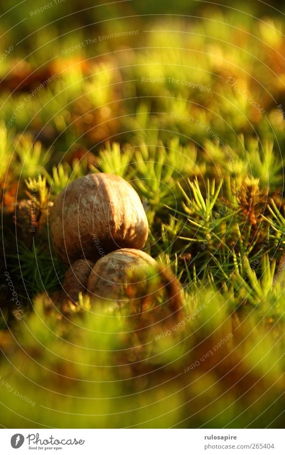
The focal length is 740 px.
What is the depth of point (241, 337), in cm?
14.3
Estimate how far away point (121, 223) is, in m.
0.15
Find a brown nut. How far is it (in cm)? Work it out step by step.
Location: (97, 217)
Endpoints: (51, 232), (142, 204)
Span in the image = sqrt((142 - 51)^2 + (232 - 204)^2) = 95 px
True span ≈ 2.0 cm
Distance from the camera = focal length * true span / span in the image = 740 * 2.0 / 95 = 15.6 cm
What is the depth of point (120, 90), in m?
0.21
